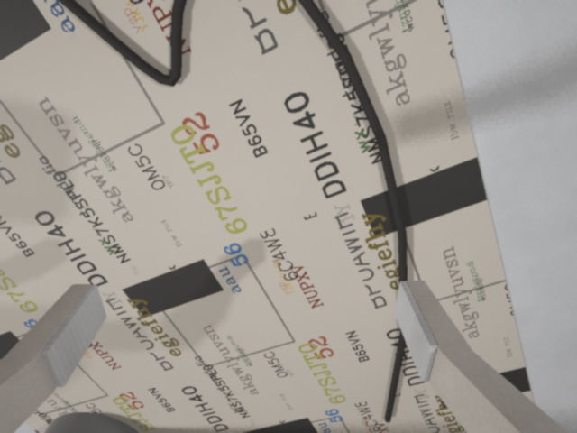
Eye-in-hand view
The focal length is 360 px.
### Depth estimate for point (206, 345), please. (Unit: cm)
Roughly 24.6 cm.

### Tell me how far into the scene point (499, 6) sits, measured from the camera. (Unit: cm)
Roughly 14.7 cm.

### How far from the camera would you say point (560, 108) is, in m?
Roughly 0.164 m.

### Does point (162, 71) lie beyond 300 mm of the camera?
No.

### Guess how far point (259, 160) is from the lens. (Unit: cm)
Roughly 18.3 cm.

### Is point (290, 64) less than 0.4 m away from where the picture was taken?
Yes.

